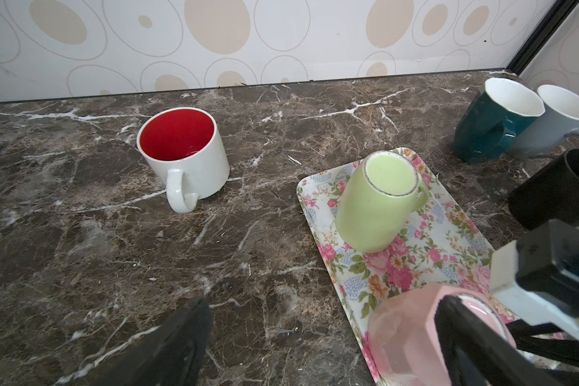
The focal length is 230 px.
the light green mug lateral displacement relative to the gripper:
right: 60 millimeters
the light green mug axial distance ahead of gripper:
128 millimeters
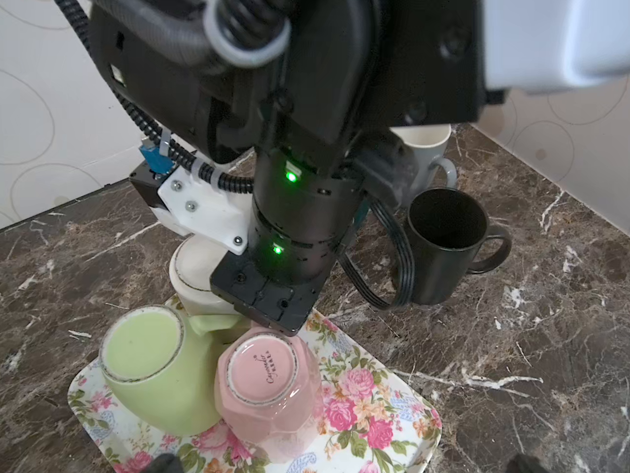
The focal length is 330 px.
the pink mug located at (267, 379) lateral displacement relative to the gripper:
left: 50 millimeters
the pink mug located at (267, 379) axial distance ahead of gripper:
105 millimeters
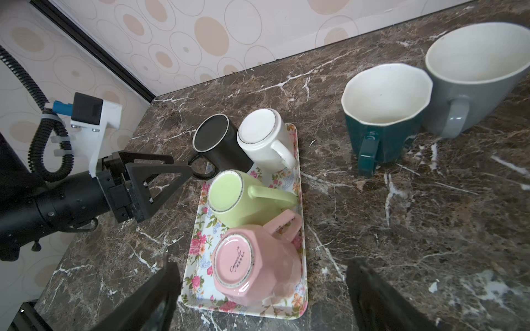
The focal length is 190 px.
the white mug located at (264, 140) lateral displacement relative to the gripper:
left: 2 millimeters
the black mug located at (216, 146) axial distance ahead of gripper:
222 millimeters
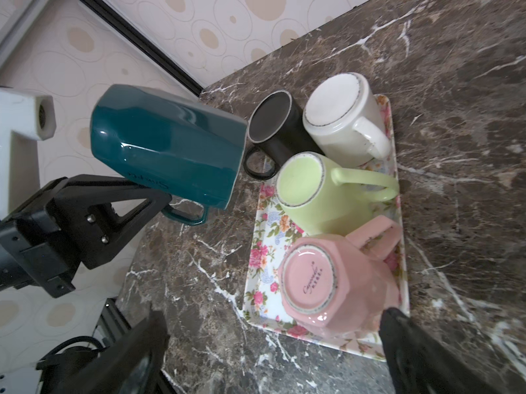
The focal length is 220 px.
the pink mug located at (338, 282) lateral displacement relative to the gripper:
right: 43 millimeters
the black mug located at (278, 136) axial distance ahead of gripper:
219 millimeters
